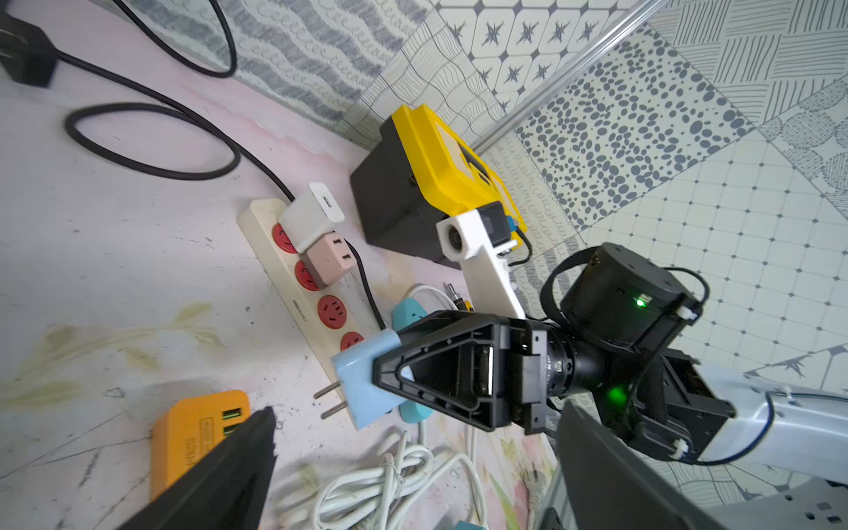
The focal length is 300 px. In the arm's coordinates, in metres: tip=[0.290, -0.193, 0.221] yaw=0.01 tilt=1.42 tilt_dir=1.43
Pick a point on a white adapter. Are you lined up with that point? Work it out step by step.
White adapter: pixel (310, 217)
Where the gripper would land if it went straight down: below the picture
Error right in the picture ≈ -0.034 m
Error up in the picture ≈ 0.219 m
Picture right, in the arm's axes = (cos(yaw), sin(yaw)) = (cos(0.01), sin(0.01)) = (1.000, 0.010)
Picture up, in the arm's axes = (-sin(yaw), cos(yaw)) = (-0.010, 1.000)
Move = error right · picture right + error up · picture up = -0.034 · (1.000, 0.010) + 0.219 · (-0.010, 1.000) = (-0.036, 0.219) m
New position = tip + move = (0.290, -0.193) + (-0.036, 0.219) = (0.254, 0.026) m
Length of the move = √((-0.036)² + 0.219²) = 0.222 m
Lined up (within 0.02 m)? 0.222 ≥ 0.02, so no
